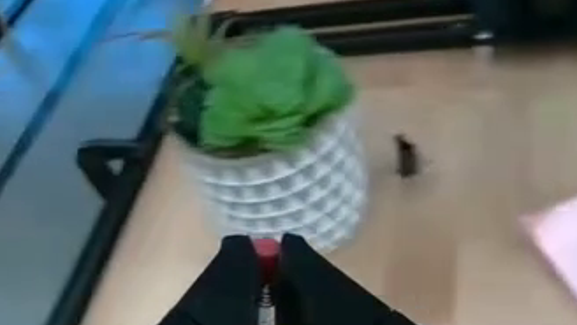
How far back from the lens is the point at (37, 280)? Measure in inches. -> around 60.7 in
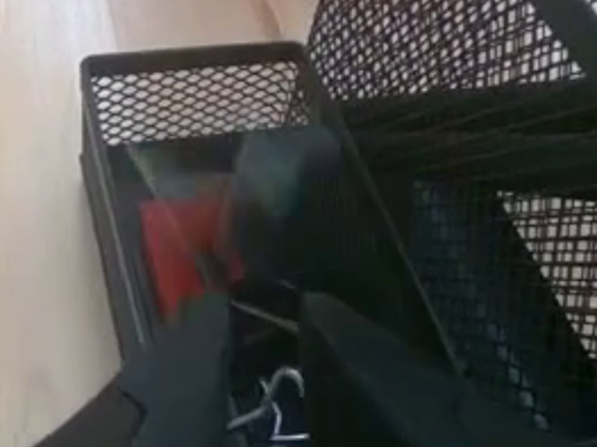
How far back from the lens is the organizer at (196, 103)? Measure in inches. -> around 7.0 in
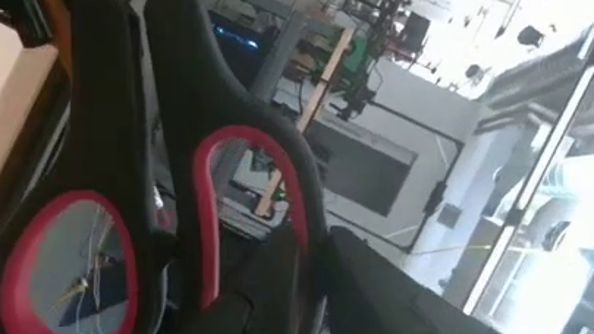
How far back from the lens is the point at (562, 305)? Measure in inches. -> around 121.1 in
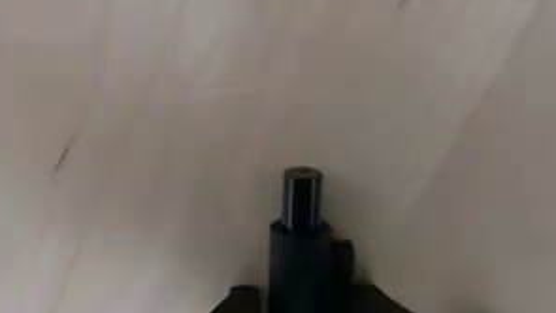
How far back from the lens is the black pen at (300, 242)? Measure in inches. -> around 3.6 in
